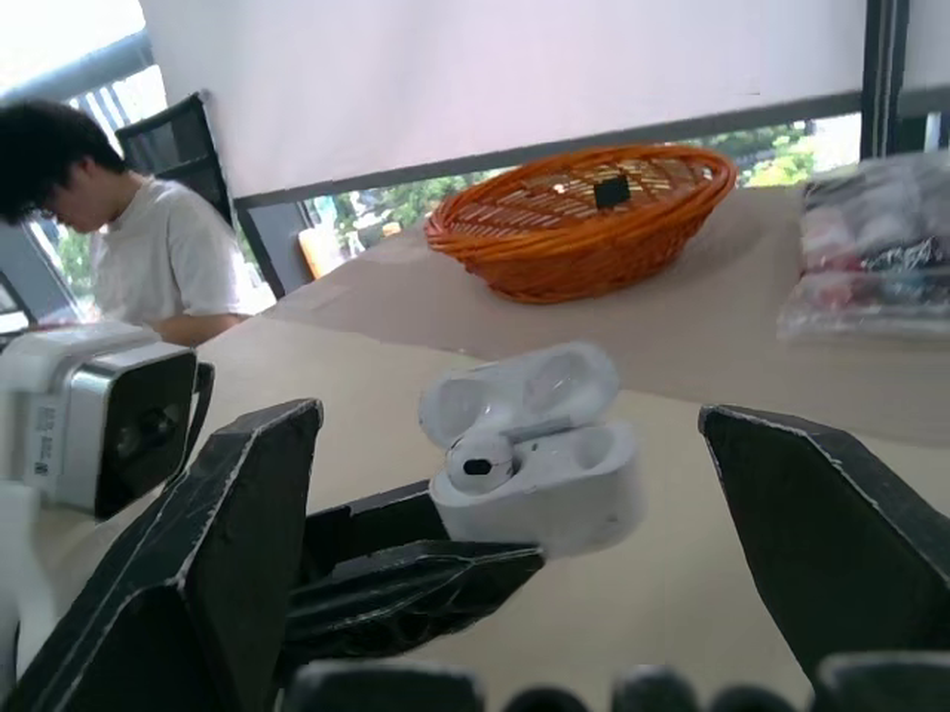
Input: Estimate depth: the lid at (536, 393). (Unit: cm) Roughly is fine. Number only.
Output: 15
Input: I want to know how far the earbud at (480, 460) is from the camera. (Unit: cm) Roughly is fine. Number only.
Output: 14
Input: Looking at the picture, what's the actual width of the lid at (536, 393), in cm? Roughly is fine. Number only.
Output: 2
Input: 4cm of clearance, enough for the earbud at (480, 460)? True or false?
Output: True
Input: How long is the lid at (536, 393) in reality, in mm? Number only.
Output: 52
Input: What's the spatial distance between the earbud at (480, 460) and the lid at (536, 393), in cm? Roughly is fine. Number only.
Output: 2
